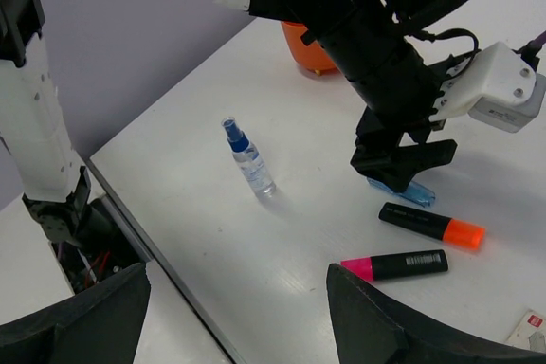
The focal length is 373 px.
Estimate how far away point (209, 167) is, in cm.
59.6
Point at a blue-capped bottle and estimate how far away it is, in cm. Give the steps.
Location: (250, 161)
Edges: (237, 163), (258, 152)
Apparent size = sqrt((258 - 237)^2 + (163 - 152)^2) = 24 px
Real size ≈ 3.0 cm
Depth = focal length * real size / apparent size = 373 * 3.0 / 24 = 46.6 cm
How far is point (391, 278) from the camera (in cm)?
38.3
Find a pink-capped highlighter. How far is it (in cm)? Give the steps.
Location: (394, 265)
Edges: (392, 254), (395, 278)
Apparent size = sqrt((395 - 392)^2 + (278 - 254)^2) = 24 px
Real size ≈ 2.4 cm
Depth = focal length * real size / apparent size = 373 * 2.4 / 24 = 37.3 cm
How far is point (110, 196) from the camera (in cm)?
65.5
